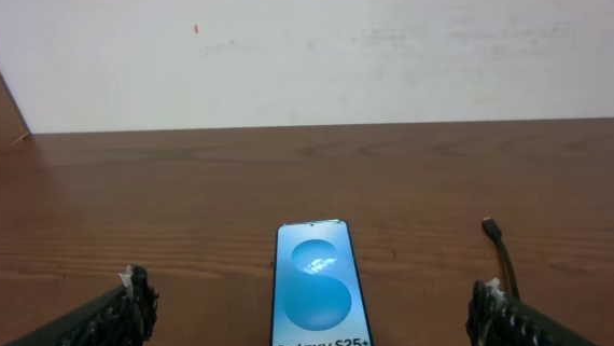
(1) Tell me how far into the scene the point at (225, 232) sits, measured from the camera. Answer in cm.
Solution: It's about 38.1 centimeters away.
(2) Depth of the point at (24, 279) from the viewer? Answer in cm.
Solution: Maybe 33.8 centimeters.
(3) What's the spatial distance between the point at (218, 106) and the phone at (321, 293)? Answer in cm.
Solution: They're about 43.2 centimeters apart.
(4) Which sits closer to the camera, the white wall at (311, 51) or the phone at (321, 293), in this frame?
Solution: The phone.
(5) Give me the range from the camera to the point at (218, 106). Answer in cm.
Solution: That's 62.1 centimeters.
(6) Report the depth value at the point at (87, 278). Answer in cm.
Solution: Maybe 33.4 centimeters.
